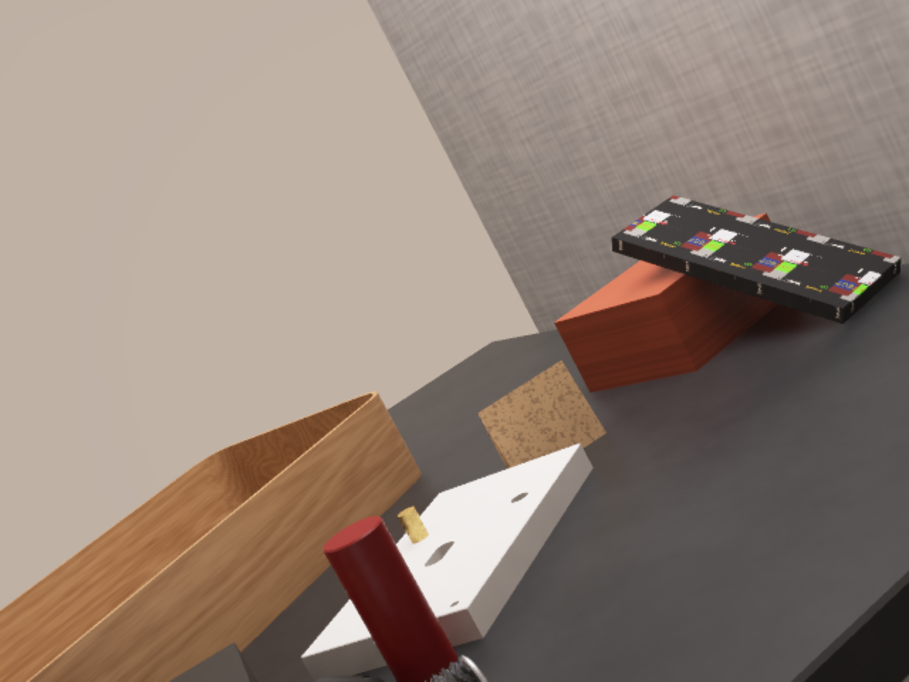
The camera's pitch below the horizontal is 9°.
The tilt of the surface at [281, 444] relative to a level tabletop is 90°.
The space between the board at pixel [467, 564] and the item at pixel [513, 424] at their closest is 0.6 cm.
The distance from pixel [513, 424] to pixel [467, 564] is 15.3 cm.
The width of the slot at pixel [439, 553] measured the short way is 1.2 cm.
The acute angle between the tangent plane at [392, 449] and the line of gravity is 0°.
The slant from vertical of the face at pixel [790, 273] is 60°.
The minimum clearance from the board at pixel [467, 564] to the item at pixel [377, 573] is 0.5 cm.
